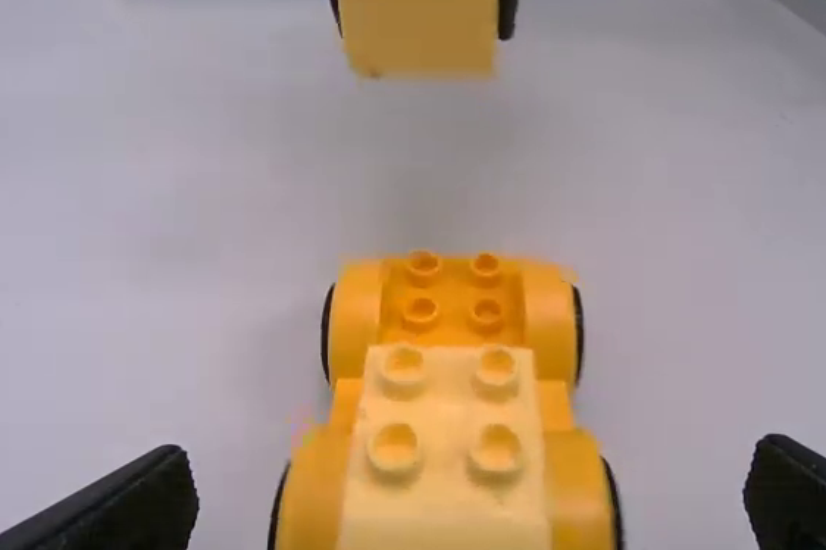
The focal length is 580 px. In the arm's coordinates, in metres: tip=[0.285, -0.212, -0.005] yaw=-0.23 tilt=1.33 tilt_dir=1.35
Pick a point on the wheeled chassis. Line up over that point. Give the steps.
Wheeled chassis: at (554, 325)
Spot straight below the gripper: (471, 472)
Offset right in the picture ≈ 0.019 m
Offset up in the picture ≈ 0.039 m
Picture right, in the arm's axes = (cos(yaw), sin(yaw)) = (cos(-0.23), sin(-0.23)) = (0.974, -0.228)
Picture up, in the arm's axes = (-sin(yaw), cos(yaw)) = (0.228, 0.974)
Move = offset right * picture right + offset up * picture up = 0.019 * (0.974, -0.228) + 0.039 * (0.228, 0.974) = (0.027, 0.034) m
New position = tip + move = (0.285, -0.212) + (0.027, 0.034) = (0.312, -0.178) m
Distance to move = sqrt(0.027^2 + 0.034^2) = 0.043 m
Lined up before moving (within 0.02 m)? 0.043 >= 0.02, so no
